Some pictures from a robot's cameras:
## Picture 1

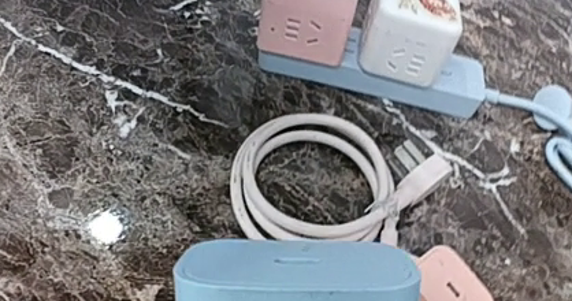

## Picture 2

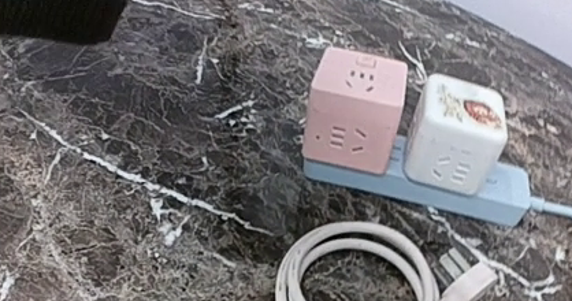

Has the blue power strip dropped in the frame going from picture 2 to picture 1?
No.

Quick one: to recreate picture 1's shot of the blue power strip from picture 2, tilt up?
No.

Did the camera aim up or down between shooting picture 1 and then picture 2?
Up.

